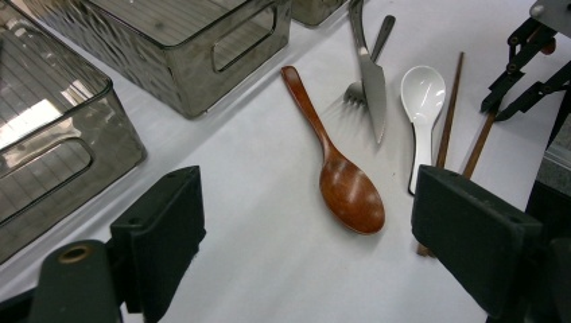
the spot at pixel <232, 216> range from camera: 21.6 cm.
farther item, the spot at pixel <38, 261> vs the spot at pixel <473, 132>: The spot at pixel <473, 132>.
the spot at pixel <279, 45> z distance from camera: 30.6 cm.
farther from viewpoint the spot at pixel <259, 287> vs the spot at pixel <532, 280>: The spot at pixel <259, 287>.
the spot at pixel <73, 201> distance from viewpoint: 20.1 cm.
